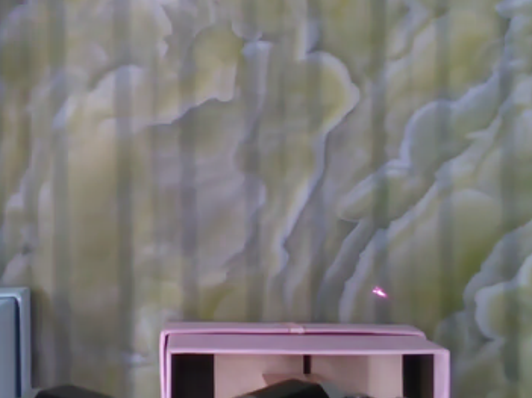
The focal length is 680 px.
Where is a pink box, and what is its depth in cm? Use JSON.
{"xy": [222, 357], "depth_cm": 36.6}
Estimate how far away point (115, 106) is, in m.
0.423
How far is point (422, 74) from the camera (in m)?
0.427
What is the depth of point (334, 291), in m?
0.425
